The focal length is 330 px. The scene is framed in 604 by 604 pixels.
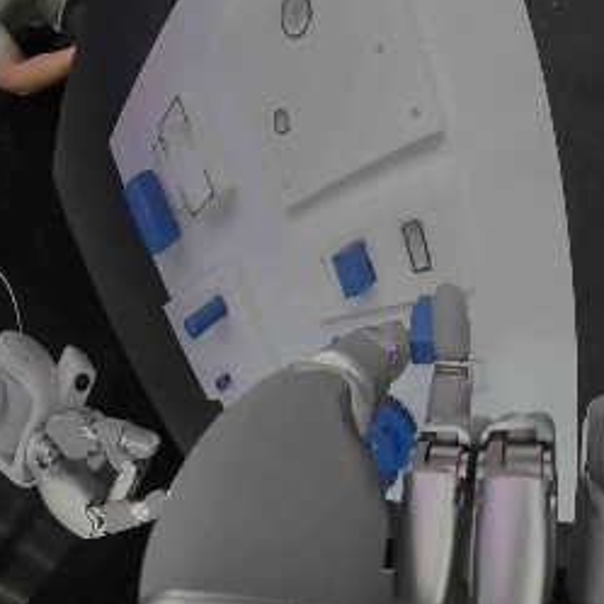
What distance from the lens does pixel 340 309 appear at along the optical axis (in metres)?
0.222

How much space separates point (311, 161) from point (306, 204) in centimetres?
2.9

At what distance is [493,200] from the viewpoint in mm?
142

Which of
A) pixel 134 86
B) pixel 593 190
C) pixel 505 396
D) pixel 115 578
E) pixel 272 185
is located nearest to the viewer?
pixel 593 190

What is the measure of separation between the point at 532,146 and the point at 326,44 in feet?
0.366

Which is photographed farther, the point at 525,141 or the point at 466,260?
the point at 466,260

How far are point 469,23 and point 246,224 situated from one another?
0.185 meters

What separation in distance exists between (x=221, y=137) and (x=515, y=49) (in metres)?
0.196

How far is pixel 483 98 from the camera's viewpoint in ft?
0.426

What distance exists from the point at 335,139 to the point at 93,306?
1.043 meters

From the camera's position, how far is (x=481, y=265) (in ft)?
0.512

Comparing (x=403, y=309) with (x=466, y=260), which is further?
(x=403, y=309)

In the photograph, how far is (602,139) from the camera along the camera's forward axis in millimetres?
104

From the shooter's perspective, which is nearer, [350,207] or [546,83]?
[546,83]

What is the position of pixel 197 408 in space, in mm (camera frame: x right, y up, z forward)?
(-155, -117, 465)

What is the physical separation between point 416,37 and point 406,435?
19.8 centimetres

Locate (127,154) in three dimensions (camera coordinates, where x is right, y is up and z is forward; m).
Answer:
(-0.191, 0.131, 0.334)

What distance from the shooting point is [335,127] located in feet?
0.572

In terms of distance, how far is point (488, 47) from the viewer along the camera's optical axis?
121 mm

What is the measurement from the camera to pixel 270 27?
17.9cm

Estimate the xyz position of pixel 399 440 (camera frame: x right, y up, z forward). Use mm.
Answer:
(69, -79, 221)

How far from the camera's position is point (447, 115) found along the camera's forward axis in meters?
0.144

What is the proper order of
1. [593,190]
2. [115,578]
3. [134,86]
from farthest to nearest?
[115,578]
[134,86]
[593,190]
